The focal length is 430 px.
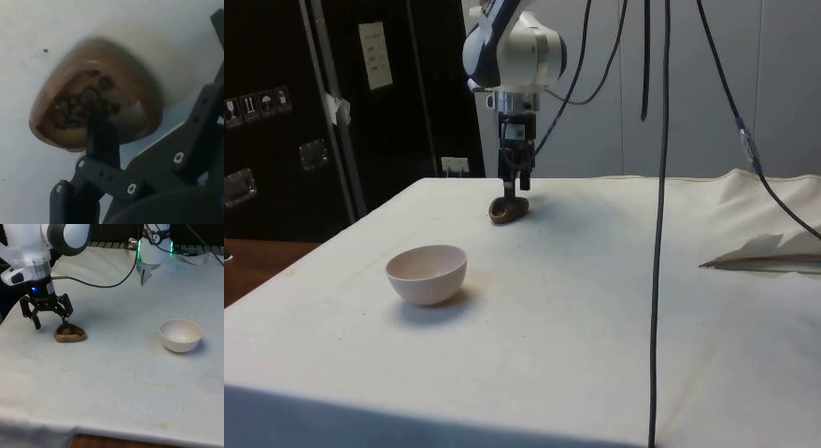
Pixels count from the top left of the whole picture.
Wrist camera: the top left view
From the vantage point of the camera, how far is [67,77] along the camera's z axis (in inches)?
10.24

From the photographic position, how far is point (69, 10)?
0.835 feet

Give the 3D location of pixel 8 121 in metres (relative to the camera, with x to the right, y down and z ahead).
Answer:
(-0.078, 0.007, 0.322)

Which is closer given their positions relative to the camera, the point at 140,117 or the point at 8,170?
the point at 140,117

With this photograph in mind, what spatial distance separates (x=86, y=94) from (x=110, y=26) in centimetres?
5.1

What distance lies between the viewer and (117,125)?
0.984 ft

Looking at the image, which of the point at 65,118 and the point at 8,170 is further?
the point at 8,170

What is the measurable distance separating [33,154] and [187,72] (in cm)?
14.5

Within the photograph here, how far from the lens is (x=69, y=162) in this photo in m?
0.348

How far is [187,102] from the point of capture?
29.2 centimetres

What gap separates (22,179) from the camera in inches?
14.54

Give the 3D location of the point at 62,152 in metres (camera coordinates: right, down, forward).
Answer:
(-0.040, 0.032, 0.340)

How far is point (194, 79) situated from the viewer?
0.279m

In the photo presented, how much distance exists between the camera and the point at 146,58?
271 mm

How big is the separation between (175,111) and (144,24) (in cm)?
7.2

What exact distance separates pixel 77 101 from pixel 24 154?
0.084 meters
